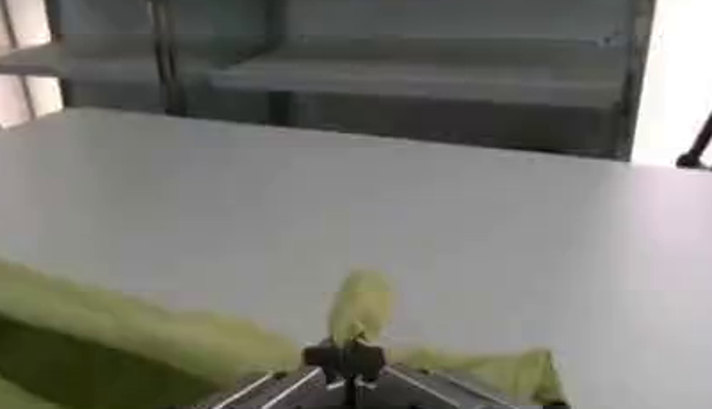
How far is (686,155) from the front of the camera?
1.38 m

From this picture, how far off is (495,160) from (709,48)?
0.99 m

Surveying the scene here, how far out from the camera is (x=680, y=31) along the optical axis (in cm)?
132.2

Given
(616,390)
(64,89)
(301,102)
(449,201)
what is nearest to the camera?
(616,390)

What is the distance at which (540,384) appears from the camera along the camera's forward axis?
30.4 centimetres

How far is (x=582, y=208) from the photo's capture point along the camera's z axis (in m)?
0.50

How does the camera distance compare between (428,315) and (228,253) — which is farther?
(228,253)

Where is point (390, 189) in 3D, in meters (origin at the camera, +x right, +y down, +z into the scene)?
(0.032, -0.014, 0.562)

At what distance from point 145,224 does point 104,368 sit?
20.7cm

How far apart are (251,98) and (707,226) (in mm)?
1340

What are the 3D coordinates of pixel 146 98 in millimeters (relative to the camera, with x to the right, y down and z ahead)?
(-706, -354, 1970)

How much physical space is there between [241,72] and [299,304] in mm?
1111

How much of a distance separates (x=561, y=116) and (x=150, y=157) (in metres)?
1.04

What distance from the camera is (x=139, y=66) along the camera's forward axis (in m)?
1.54

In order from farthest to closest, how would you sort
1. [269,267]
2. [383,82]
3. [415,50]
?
[415,50]
[383,82]
[269,267]

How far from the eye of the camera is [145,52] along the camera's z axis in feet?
5.54

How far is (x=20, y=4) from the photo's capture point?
249.0 centimetres

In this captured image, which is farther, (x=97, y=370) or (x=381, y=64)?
(x=381, y=64)

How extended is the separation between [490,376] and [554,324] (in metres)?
0.07

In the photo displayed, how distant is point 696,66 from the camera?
134.0 cm

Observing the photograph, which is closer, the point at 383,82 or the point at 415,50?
the point at 383,82

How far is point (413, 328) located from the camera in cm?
36.5

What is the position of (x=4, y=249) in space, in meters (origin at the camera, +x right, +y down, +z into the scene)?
(-0.306, 0.039, 0.495)
